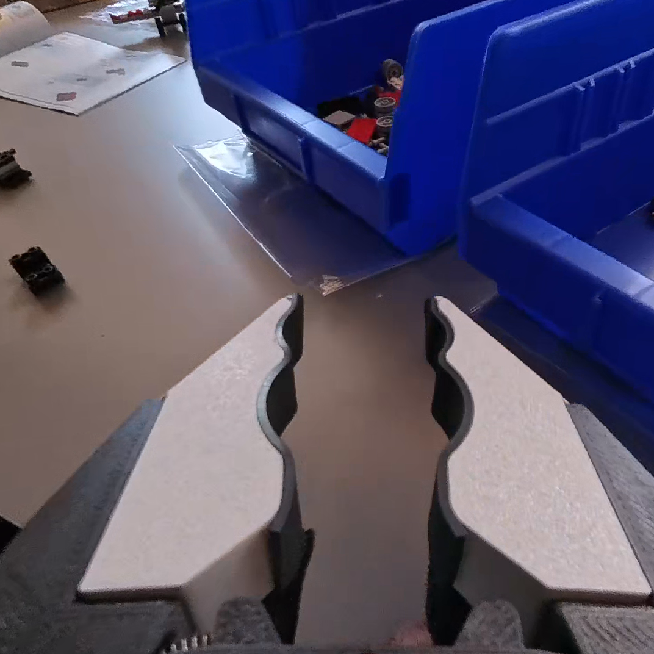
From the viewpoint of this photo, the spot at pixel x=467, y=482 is 7.6 cm away.
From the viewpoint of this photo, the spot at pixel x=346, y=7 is 35.2 cm away.
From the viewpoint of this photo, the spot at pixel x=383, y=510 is 15.7 cm away.
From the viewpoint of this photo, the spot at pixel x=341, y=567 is 14.7 cm away.
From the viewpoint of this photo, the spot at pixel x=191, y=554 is 6.7 cm away.
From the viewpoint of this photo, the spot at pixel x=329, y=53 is 36.0 cm away.
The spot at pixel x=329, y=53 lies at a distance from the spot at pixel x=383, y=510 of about 32.5 cm.
